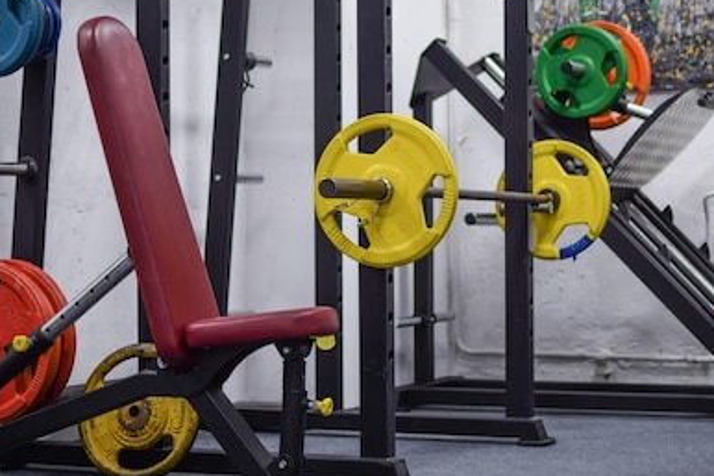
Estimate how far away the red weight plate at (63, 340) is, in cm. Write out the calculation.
Endpoints: (19, 259), (49, 403)
True size: about 37.4 cm
Size in the image = sqrt((49 - 19)^2 + (403 - 259)^2) = 147 px
Focal length: about 1460 px
Distance = focal length * true size / size in the image = 1460 * 37.4 / 147 = 371.5 cm
